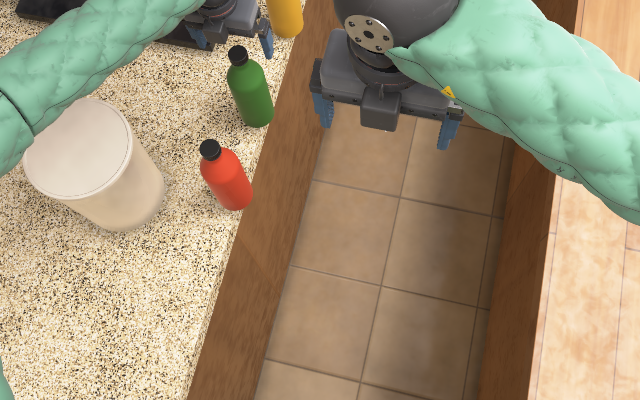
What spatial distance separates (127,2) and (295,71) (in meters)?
0.866

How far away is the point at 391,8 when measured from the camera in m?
0.387

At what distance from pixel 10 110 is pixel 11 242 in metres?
0.649

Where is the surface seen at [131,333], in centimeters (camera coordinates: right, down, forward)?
(-34.5, 24.4, 111.3)

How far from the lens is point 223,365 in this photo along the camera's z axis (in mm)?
1462

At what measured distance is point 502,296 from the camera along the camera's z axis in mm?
1810

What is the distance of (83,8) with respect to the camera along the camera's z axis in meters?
0.714

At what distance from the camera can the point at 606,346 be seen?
3.669 feet

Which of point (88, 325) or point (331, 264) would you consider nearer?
point (88, 325)

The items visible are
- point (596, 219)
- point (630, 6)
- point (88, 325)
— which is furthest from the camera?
point (630, 6)

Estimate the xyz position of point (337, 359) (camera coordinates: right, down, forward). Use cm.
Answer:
(5.6, 51.3, 195.8)

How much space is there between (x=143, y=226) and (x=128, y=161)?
0.223 meters

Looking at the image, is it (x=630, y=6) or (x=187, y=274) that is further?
(x=630, y=6)

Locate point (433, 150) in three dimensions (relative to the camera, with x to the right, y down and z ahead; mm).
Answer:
(407, -178, 2182)

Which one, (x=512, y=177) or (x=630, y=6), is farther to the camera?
(x=512, y=177)

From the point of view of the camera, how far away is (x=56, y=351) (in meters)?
1.111

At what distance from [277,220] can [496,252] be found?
786 millimetres

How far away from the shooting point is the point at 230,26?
0.935 metres

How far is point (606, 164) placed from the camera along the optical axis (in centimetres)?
41.9

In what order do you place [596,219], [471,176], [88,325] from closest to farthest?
[88,325] → [596,219] → [471,176]

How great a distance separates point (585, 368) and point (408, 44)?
0.913 m

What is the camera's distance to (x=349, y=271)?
2053 mm

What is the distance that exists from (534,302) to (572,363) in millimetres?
133
